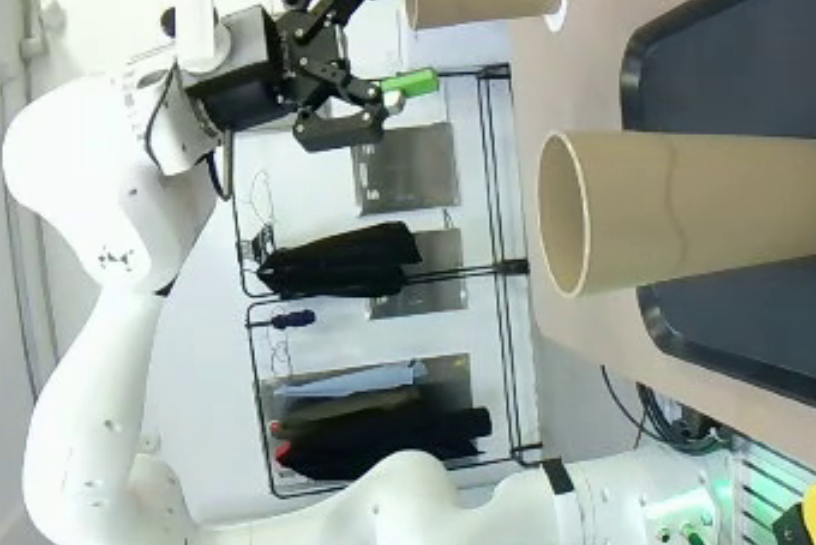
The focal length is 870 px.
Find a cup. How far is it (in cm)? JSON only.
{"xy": [637, 207], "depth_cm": 40.3}
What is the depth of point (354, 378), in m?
4.16
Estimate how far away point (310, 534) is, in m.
0.90
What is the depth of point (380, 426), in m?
4.08
